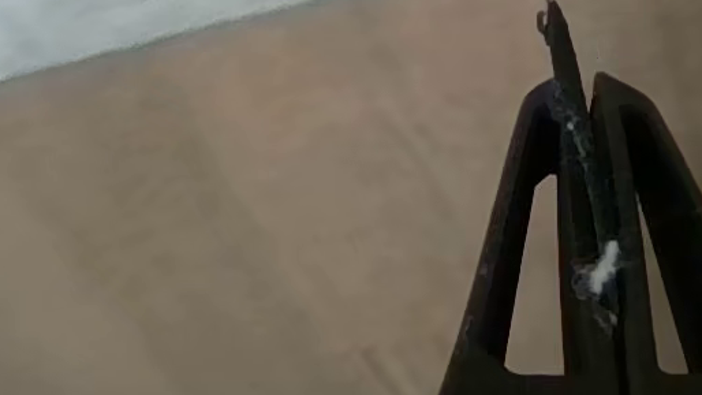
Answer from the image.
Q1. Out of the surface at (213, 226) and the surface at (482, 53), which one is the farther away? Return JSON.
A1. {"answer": "surface at (213, 226)"}

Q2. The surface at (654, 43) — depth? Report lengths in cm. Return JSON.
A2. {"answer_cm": 47.6}

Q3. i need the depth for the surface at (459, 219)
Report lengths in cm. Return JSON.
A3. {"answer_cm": 57.9}

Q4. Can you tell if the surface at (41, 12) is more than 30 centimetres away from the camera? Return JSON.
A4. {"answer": true}

